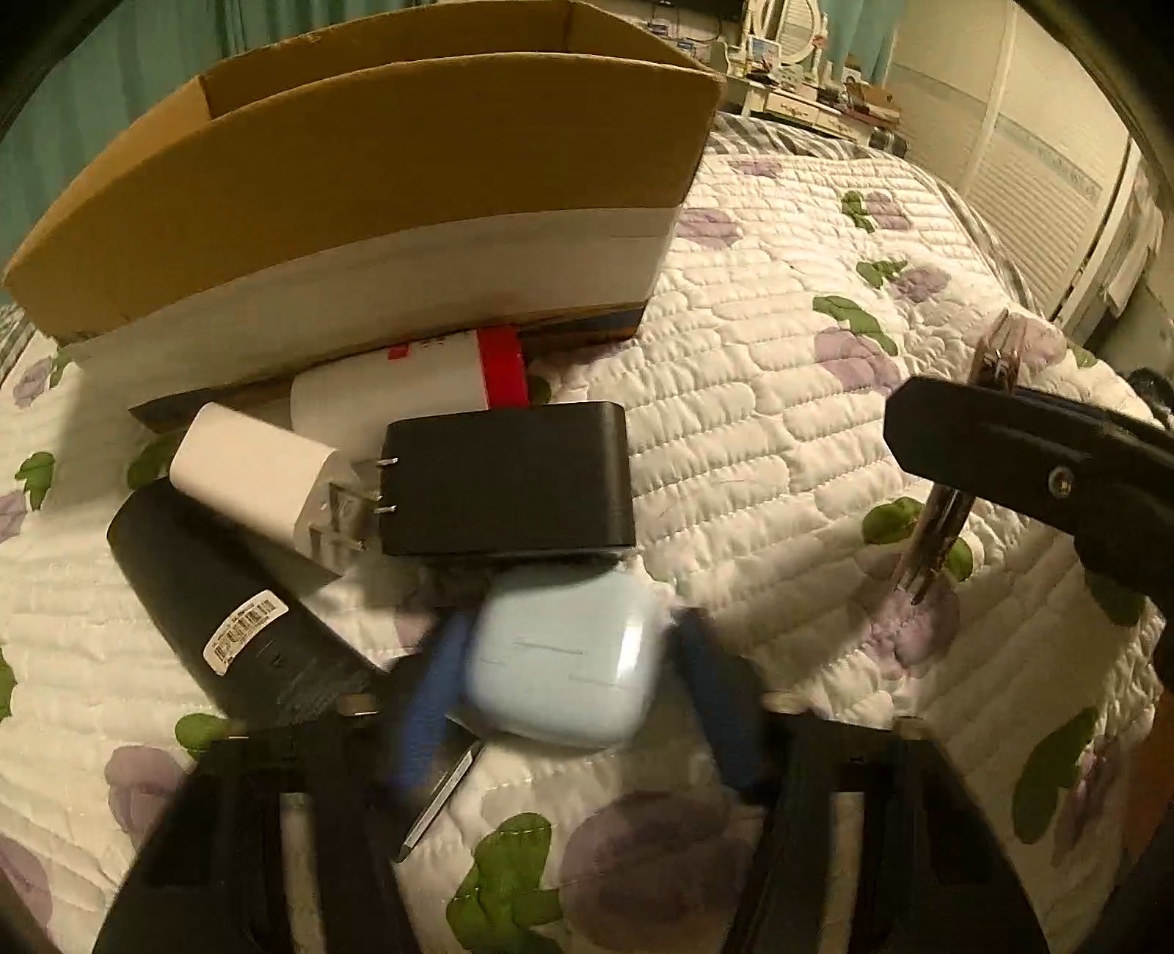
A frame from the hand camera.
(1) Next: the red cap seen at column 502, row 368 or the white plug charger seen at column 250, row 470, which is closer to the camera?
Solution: white plug charger
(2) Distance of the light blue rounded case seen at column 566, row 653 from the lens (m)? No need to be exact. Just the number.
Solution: 0.10
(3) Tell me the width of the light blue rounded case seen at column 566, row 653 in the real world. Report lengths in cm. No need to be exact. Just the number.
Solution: 5
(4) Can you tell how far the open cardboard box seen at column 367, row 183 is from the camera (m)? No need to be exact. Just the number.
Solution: 0.08
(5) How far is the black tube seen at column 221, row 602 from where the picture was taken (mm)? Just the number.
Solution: 95
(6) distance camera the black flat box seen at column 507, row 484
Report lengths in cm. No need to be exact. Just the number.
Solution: 11
